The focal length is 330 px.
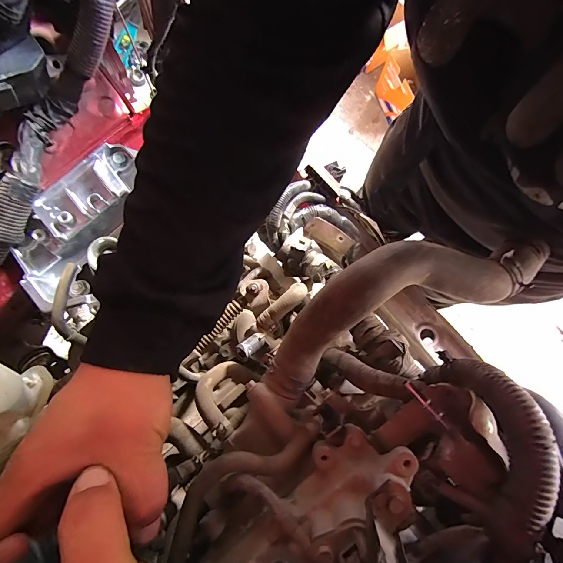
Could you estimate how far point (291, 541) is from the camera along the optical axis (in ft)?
0.782

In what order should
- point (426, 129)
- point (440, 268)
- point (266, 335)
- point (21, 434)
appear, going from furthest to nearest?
point (266, 335) → point (426, 129) → point (440, 268) → point (21, 434)

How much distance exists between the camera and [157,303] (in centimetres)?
21.9

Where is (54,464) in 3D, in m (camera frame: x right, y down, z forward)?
(-0.132, 0.106, 0.188)

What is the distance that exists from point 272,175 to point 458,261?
0.181m

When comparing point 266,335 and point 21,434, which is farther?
point 266,335

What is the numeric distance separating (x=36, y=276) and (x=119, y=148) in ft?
0.672

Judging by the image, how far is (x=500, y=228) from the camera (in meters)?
0.350

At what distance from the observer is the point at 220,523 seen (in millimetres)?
288

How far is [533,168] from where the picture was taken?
208 mm

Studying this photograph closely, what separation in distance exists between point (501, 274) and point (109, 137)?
49.4 cm

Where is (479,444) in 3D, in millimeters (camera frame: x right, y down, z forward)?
(144, 119, 251)

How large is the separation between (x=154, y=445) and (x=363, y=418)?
0.231 metres

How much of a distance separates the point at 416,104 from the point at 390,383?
410 mm

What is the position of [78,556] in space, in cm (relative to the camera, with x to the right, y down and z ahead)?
(-9.2, 12.5, 14.8)

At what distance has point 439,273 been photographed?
0.303 metres

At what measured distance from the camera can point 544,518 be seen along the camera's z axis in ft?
0.627

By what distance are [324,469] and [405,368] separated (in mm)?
161

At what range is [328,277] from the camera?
1.485ft

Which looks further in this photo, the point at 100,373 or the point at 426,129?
the point at 426,129

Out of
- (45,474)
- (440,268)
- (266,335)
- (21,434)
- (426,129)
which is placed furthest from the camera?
(266,335)

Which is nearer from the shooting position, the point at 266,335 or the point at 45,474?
the point at 45,474

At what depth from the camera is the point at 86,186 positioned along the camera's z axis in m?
0.433
